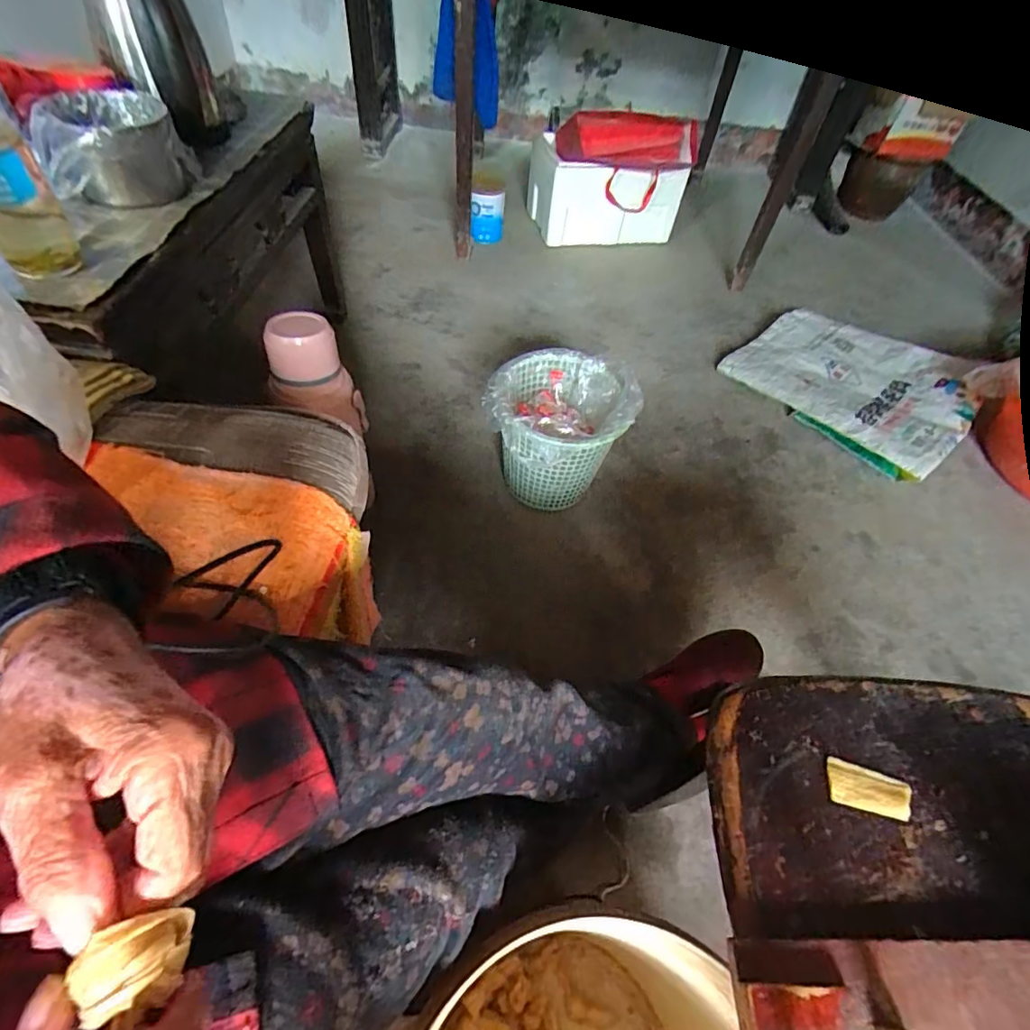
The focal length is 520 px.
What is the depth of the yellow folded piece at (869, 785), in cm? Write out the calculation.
Edges: (826, 777), (911, 805)
Actual span ~ 6.6 cm
Span in the image = sqrt((911 - 826)**2 + (805 - 777)**2) = 89 px
Depth = focal length * actual span / span in the image = 520 * 6.6 / 89 = 38.6 cm
